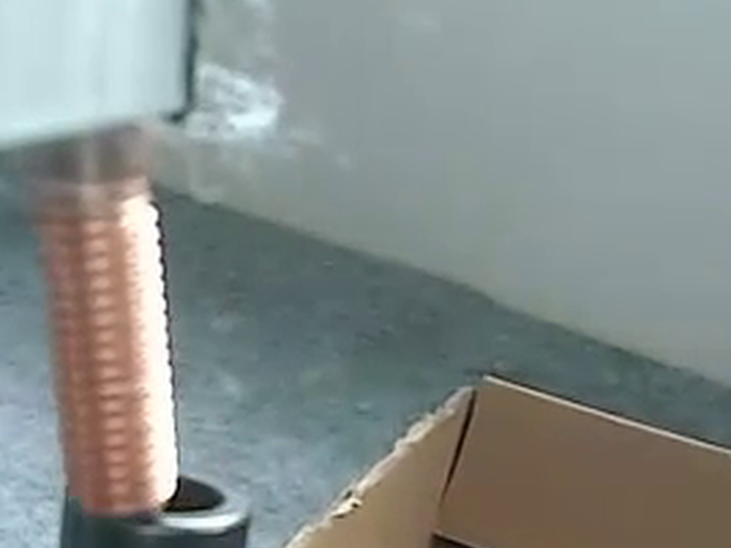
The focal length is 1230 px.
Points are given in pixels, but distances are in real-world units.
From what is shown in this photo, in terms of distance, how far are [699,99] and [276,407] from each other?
195 mm

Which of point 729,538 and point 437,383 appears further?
point 437,383

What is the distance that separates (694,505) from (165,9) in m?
0.287

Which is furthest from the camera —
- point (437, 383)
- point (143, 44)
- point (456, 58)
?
point (456, 58)

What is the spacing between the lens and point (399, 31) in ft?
1.828

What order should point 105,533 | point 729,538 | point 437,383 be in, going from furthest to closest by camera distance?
point 437,383 → point 729,538 → point 105,533

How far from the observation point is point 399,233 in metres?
0.583

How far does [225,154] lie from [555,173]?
0.184 m

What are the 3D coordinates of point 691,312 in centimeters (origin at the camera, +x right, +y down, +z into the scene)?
(12.8, 1.6, 50.9)

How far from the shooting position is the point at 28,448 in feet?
1.344

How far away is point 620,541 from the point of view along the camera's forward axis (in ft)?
1.144

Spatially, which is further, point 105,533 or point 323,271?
point 323,271

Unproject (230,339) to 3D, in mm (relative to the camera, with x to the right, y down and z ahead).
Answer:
(-55, 26, 502)

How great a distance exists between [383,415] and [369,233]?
0.155m

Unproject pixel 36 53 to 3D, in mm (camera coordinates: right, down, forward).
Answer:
(-19, -13, 70)

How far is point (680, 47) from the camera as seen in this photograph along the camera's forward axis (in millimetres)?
487

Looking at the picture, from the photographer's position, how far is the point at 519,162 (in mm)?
538

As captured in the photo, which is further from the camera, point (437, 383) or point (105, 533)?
point (437, 383)

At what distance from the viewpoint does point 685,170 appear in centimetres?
49.7

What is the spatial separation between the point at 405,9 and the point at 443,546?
10.42 inches

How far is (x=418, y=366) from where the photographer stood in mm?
493

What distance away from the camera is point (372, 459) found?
424 mm

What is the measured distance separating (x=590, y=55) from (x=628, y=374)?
12.6cm
